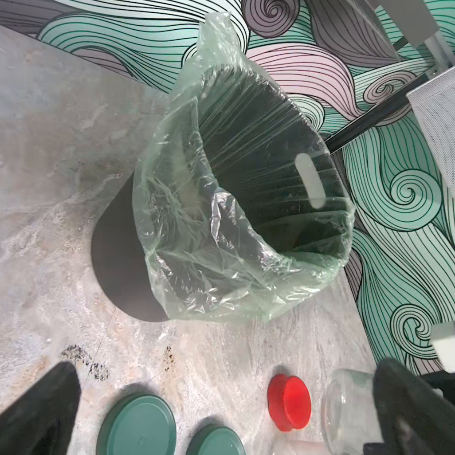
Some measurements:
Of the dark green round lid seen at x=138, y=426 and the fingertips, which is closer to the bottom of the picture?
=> the dark green round lid seen at x=138, y=426
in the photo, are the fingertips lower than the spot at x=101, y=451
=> no
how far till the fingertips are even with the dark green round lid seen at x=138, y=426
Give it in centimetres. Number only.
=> 12.4
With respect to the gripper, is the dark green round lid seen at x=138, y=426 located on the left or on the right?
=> left
